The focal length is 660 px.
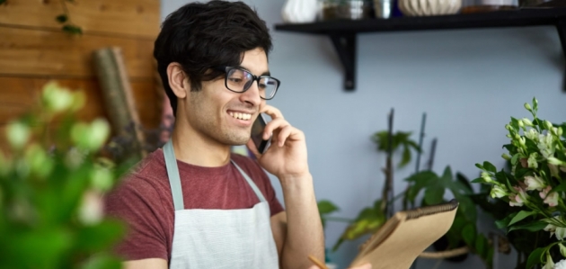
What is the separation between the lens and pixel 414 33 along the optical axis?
207 cm

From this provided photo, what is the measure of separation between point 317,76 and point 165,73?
0.81 m

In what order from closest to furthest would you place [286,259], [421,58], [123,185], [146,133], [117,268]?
[117,268]
[123,185]
[286,259]
[421,58]
[146,133]

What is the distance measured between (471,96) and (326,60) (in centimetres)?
54

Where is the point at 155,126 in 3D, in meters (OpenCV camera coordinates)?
(-0.52, -0.03, 2.73)

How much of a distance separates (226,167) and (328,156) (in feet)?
2.51

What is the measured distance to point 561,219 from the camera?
1.19 m

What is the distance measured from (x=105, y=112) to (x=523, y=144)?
67.6 inches

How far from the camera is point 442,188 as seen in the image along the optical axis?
1750 mm

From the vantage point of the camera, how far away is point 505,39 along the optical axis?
1.89 meters

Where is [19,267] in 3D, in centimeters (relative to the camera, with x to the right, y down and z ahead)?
(-16, 8, 40)

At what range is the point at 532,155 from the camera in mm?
1181

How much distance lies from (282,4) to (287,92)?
315mm

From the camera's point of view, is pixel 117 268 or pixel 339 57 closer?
pixel 117 268

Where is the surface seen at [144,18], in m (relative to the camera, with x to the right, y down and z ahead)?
(-0.56, -0.47, 2.67)

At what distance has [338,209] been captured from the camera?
2176 millimetres

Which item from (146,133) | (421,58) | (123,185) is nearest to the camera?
(123,185)

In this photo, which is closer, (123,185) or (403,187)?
(123,185)

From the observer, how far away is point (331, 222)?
2.31 metres

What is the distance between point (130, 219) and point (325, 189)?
1.08 meters

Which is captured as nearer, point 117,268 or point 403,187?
point 117,268

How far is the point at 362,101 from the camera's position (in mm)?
2191

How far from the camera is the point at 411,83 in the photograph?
2.08m
